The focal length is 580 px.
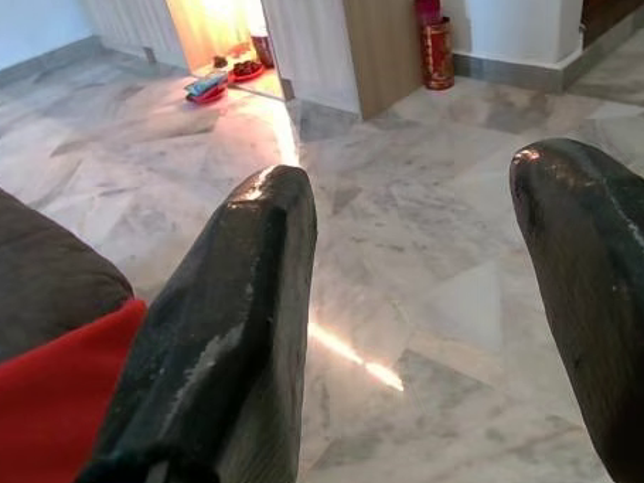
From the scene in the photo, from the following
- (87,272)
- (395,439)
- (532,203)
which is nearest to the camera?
(532,203)

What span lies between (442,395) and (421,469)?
0.138m

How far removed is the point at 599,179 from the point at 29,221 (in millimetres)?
649

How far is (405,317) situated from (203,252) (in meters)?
1.110

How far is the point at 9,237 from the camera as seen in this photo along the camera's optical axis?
58.1 cm

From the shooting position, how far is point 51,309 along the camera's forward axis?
0.487 m

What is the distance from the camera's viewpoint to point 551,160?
85mm

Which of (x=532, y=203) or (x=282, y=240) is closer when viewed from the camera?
(x=282, y=240)

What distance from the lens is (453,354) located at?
105.7 centimetres

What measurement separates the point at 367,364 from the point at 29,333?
706 mm

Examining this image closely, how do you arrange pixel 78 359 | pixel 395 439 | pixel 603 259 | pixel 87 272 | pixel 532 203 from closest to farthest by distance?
pixel 603 259 < pixel 532 203 < pixel 78 359 < pixel 87 272 < pixel 395 439

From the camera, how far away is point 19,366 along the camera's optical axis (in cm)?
40.0

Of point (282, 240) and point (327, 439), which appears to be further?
point (327, 439)

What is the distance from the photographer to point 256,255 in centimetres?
6.6

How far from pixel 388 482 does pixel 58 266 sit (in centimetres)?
61.0

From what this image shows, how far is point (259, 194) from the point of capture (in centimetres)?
7.7

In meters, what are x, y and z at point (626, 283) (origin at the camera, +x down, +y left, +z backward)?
(0.005, -0.033, -0.061)

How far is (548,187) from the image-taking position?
0.273 feet

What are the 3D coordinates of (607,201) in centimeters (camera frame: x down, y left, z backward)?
(-0.5, -3.6, -6.8)

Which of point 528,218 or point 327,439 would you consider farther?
point 327,439

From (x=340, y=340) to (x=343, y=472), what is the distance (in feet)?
0.896

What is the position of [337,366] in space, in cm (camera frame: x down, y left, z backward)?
(23.4, -3.1, -109.2)

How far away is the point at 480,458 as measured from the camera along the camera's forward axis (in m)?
0.895
